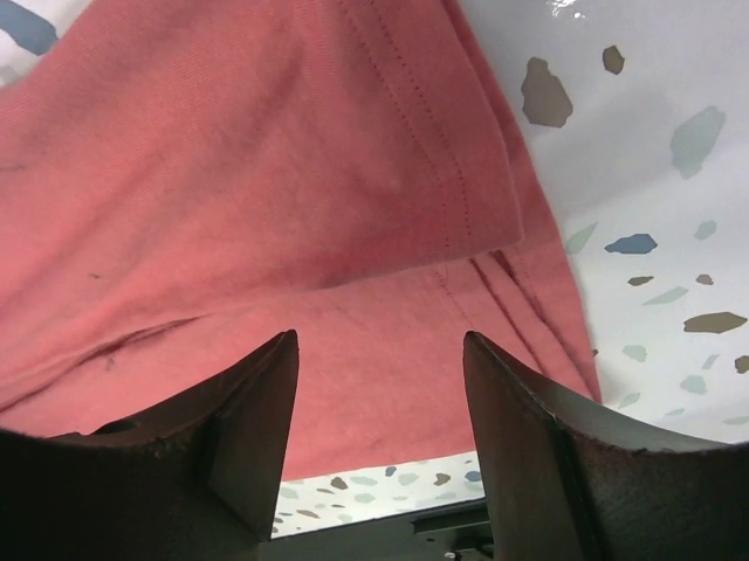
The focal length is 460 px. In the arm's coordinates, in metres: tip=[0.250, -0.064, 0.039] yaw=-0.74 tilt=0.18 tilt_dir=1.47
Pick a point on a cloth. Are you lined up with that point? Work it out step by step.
Cloth: pixel (232, 172)
Spot straight below the gripper: (390, 276)
Error right in the image: about -0.051 m
Error up in the image: about 0.043 m
Image right, in the arm's axes = (cos(yaw), sin(yaw)) = (cos(-0.74), sin(-0.74)) = (0.738, -0.674)
Image up, in the arm's axes = (-sin(yaw), cos(yaw)) = (0.674, 0.738)
Move = error right * image right + error up * image up = -0.051 * (0.738, -0.674) + 0.043 * (0.674, 0.738) = (-0.009, 0.066) m
Target = tip + move = (0.250, -0.064) + (-0.009, 0.066) = (0.241, 0.002) m
Length of the move = sqrt((-0.009)^2 + 0.066^2) = 0.067 m
Lined up (within 0.02 m)? 0.067 >= 0.02, so no
